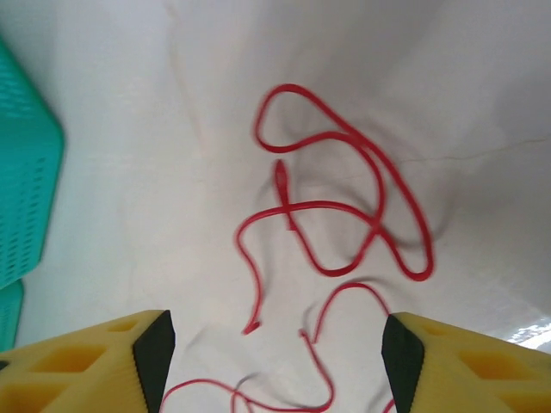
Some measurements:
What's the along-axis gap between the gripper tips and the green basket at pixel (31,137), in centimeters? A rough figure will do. 17 cm
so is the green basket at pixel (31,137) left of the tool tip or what Yes
